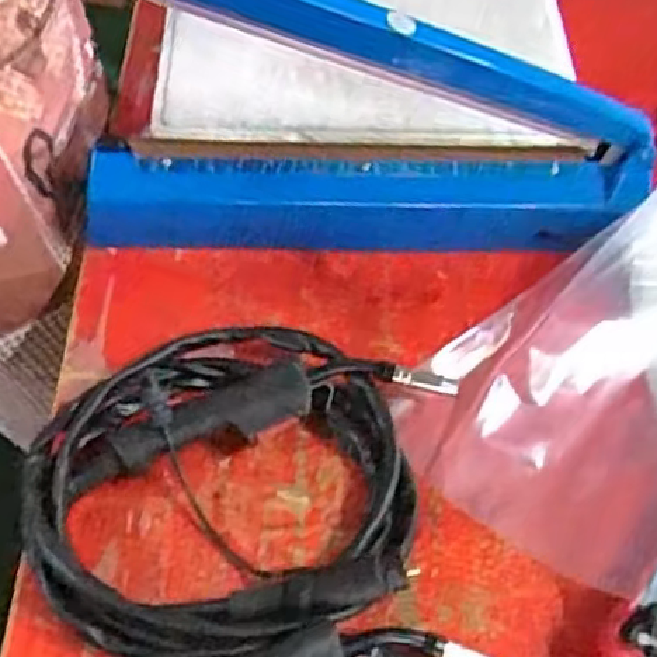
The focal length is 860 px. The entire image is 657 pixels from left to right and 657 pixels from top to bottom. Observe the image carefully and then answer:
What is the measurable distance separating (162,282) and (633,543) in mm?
477

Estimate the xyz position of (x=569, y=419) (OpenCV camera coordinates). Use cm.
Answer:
(19.9, 7.5, 69.4)

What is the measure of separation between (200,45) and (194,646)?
1.757 ft

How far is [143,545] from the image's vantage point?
0.646m

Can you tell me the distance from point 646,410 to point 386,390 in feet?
0.697

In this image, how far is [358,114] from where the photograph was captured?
32.74 inches

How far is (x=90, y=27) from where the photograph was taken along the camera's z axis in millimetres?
873

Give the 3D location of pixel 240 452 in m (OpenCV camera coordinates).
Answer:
(-0.069, 0.099, 0.684)

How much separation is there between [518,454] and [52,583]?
0.359m

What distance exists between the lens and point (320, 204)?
777 mm

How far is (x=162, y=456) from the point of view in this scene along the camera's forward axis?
67.8 centimetres

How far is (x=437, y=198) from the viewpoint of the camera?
77.8cm

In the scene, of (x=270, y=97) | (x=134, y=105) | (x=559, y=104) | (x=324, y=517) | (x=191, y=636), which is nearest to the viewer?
(x=191, y=636)

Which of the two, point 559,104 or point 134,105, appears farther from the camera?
point 134,105

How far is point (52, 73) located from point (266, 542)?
44.5cm

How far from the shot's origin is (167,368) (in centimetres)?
70.6

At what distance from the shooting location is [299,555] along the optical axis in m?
0.634

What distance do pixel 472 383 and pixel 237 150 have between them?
290mm

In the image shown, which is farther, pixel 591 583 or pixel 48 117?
pixel 48 117

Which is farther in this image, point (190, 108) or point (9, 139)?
point (190, 108)

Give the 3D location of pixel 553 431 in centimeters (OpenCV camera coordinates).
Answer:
(18.4, 8.4, 68.9)

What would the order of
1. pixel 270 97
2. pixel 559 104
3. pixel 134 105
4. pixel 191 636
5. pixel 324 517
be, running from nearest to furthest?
pixel 191 636 < pixel 324 517 < pixel 559 104 < pixel 270 97 < pixel 134 105

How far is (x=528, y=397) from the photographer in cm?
70.3
